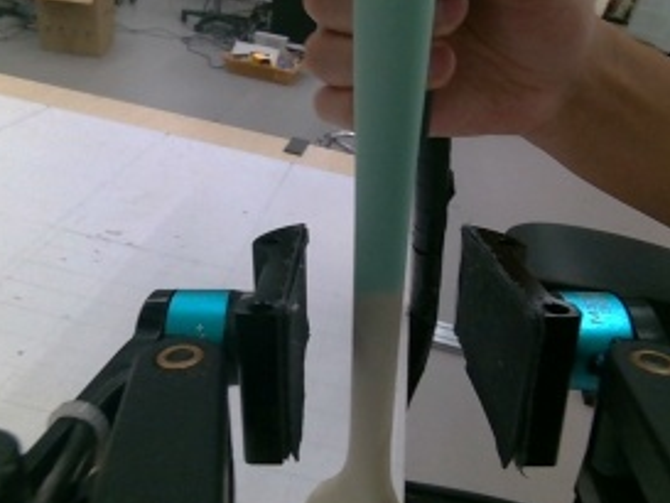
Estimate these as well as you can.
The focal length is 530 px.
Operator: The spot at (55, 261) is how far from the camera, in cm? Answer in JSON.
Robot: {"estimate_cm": 33.2}
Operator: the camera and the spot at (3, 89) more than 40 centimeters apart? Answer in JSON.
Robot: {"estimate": true}
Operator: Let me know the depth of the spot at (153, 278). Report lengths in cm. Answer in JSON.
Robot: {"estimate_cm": 33.6}
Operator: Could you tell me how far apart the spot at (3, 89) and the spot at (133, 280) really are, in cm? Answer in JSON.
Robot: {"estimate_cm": 36.5}
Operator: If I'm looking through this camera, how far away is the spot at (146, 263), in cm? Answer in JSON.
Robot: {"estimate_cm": 34.8}
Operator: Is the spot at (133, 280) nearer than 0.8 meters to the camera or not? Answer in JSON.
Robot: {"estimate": true}
